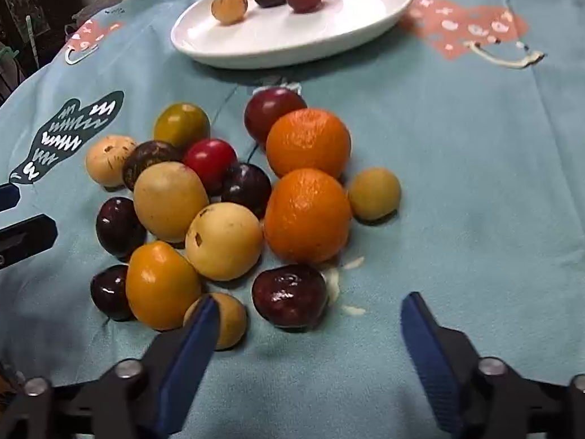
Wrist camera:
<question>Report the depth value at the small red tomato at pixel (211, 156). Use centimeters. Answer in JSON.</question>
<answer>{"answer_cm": 19.3}</answer>
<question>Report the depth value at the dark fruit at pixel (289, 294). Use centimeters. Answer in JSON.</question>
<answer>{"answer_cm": 13.8}</answer>
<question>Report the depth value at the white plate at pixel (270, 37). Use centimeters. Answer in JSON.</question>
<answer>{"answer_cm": 31.2}</answer>
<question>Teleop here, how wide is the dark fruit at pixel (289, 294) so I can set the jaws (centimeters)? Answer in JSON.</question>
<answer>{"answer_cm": 3.2}</answer>
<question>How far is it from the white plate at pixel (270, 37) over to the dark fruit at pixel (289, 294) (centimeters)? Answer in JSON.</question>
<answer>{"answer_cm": 27.1}</answer>
